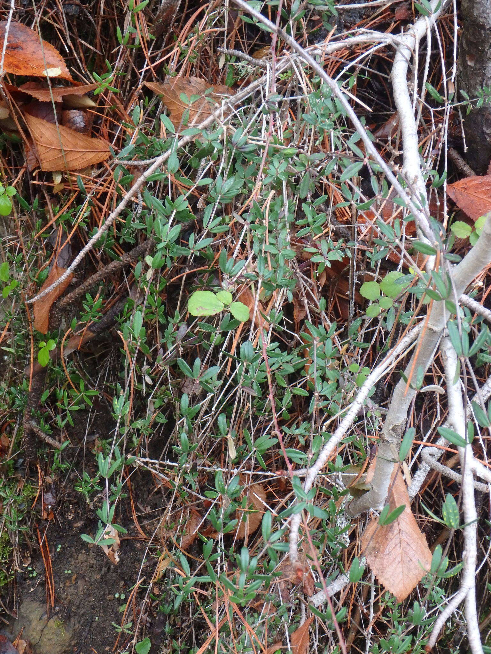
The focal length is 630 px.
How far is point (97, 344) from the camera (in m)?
0.515
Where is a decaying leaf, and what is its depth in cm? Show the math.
Pixel: (397, 545)
Endpoints: (395, 466), (399, 600)
Span in pixels = √((399 − 395)² + (600 − 466)²) = 134 px
Physical span ≈ 8.4 cm
Distance from the camera = focal length × physical span / span in pixels = 630 × 8.4 / 134 = 39.5 cm
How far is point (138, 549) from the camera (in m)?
0.515
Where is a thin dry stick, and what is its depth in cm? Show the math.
Pixel: (144, 179)
Endpoints: (28, 303), (262, 77)
Span in pixels = √((262 − 28)² + (303 − 77)²) = 325 px
Physical span ≈ 22.0 cm
Distance from the camera = focal length × physical span / span in pixels = 630 × 22.0 / 325 = 42.6 cm
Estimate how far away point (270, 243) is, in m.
0.423
